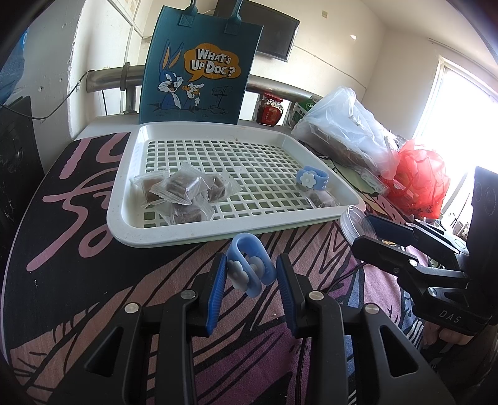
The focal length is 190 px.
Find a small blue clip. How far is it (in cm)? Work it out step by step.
Position in the image: (312, 178)
Endpoints: (297, 172), (327, 183)
Apparent span = sqrt((327 - 297)^2 + (183 - 172)^2) = 32 px
True span ≈ 4.3 cm
Depth = focal length * true span / apparent span = 190 * 4.3 / 32 = 25.5 cm
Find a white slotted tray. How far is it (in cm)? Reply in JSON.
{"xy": [263, 159], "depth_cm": 32.0}
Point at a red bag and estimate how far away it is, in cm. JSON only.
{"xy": [412, 198], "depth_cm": 35.5}
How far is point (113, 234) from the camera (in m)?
0.112
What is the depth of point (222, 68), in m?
0.367
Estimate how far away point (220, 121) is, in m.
0.450
